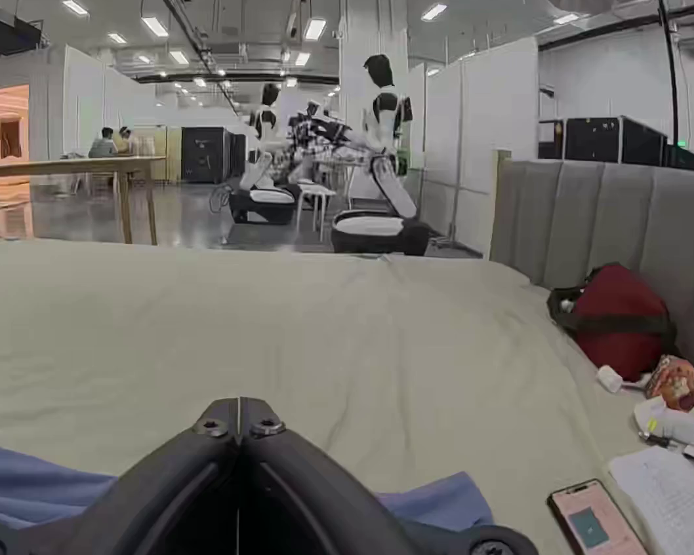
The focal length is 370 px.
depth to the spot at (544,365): 0.59m
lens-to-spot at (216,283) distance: 0.84m
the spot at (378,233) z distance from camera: 2.59m
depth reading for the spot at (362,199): 5.33m
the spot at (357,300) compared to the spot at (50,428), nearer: the spot at (50,428)
